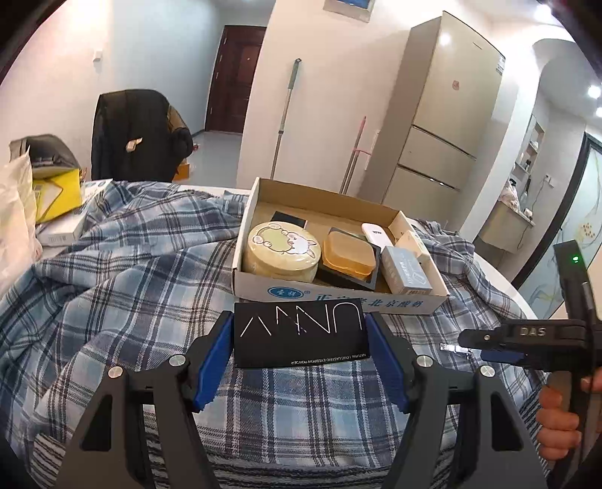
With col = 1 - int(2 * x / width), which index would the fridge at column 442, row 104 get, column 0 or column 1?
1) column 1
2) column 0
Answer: 2
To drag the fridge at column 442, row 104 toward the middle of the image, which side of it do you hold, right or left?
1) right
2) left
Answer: 2
